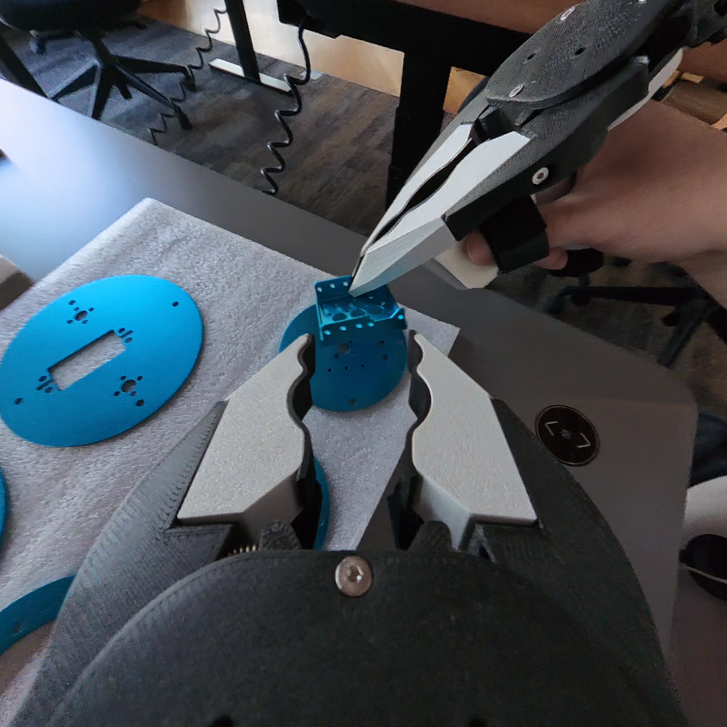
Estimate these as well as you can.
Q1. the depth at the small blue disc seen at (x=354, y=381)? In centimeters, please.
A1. 18.2 centimeters

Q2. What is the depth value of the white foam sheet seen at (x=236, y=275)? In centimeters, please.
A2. 22.0 centimeters

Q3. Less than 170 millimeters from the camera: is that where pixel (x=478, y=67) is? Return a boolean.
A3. False

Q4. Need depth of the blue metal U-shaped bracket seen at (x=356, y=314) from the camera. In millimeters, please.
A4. 165 millimeters

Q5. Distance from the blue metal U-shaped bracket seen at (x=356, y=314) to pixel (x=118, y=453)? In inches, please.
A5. 5.9 inches

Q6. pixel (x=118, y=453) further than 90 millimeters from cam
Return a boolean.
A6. True

